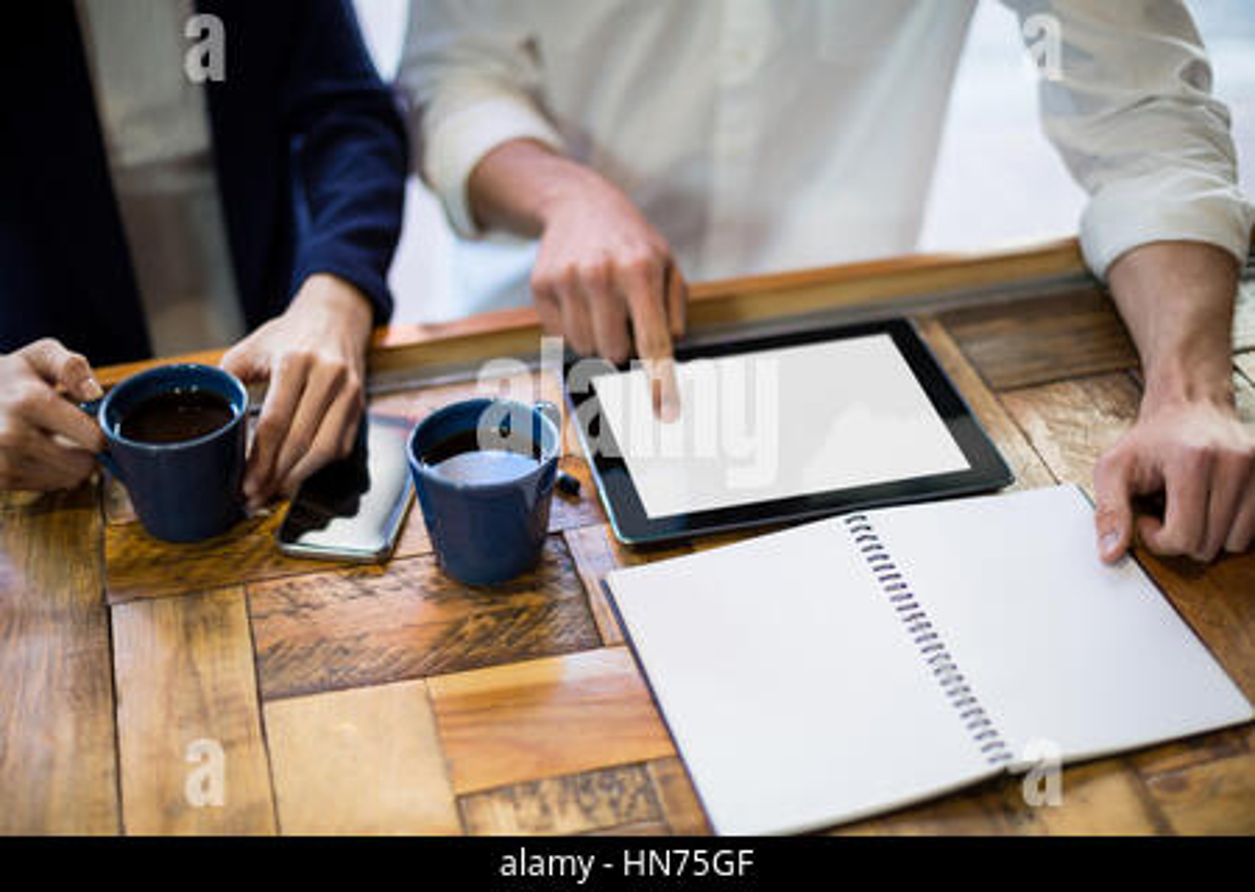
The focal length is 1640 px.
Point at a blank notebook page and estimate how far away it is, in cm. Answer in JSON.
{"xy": [790, 684], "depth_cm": 82.1}
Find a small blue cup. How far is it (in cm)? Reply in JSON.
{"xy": [486, 508], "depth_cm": 83.9}
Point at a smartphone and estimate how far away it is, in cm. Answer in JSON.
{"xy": [355, 500], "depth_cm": 92.3}
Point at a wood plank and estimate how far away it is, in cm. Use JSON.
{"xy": [411, 623], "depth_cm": 86.2}
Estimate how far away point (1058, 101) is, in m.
1.146
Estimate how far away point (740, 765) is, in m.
0.789
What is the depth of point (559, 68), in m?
1.266
